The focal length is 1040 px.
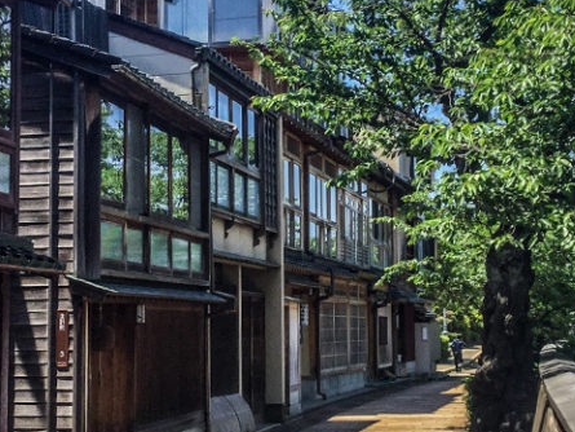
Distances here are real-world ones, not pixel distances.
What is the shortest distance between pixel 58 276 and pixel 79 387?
1.95 metres

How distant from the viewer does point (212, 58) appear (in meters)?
22.4

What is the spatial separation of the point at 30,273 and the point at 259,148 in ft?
40.4

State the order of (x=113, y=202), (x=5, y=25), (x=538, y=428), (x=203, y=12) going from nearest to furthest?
(x=538, y=428), (x=5, y=25), (x=113, y=202), (x=203, y=12)

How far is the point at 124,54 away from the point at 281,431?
9.64m

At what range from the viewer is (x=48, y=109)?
53.1ft

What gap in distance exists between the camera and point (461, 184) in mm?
15707

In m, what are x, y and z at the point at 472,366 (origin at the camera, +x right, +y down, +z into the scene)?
(9.86, 8.05, 56.21)

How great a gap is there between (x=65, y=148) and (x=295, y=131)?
1349cm

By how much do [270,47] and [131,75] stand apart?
4443 millimetres

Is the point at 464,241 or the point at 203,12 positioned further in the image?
the point at 203,12

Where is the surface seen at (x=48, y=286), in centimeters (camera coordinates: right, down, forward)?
(-371, 109, 1596)

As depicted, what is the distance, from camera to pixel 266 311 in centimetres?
2699

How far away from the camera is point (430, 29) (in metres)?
19.5

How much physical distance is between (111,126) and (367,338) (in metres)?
25.0

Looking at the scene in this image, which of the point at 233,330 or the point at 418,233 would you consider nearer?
the point at 418,233

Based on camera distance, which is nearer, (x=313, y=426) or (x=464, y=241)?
(x=464, y=241)

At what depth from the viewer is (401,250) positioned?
4645cm

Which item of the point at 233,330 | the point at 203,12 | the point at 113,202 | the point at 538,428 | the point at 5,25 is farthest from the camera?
the point at 203,12

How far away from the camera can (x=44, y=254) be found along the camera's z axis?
623 inches

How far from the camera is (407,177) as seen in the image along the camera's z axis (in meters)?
50.4

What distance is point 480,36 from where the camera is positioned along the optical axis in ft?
61.6

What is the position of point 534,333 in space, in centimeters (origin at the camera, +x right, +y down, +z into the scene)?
(457, 217, 1956)
